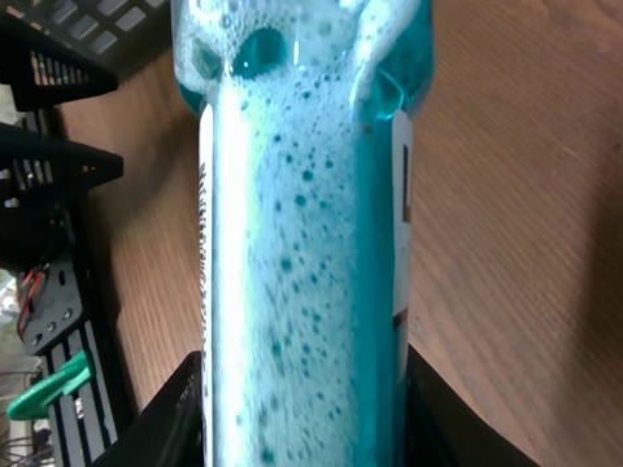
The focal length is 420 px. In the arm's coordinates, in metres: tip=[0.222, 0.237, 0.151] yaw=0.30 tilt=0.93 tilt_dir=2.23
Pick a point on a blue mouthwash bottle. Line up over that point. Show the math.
Blue mouthwash bottle: at (303, 71)
Going straight down, the gripper lands at: (415, 405)
Error right in the picture ≈ 0.025 m, after correcting for the viewing angle (in raw pixels, the point is left of the landing spot)
Error up in the picture ≈ 0.043 m
Picture right, in the arm's axes = (cos(yaw), sin(yaw)) = (cos(0.30), sin(0.30)) = (0.955, 0.296)
Picture up, in the arm's axes = (-sin(yaw), cos(yaw)) = (-0.296, 0.955)
Move = error right × picture right + error up × picture up = 0.025 × (0.955, 0.296) + 0.043 × (-0.296, 0.955) = (0.011, 0.048) m
New position = tip + move = (0.222, 0.237) + (0.011, 0.048) = (0.233, 0.285) m
Distance to move = √(0.011² + 0.048²) = 0.049 m
Lined up before the move (within 0.02 m)? 0.049 ≥ 0.02, so no
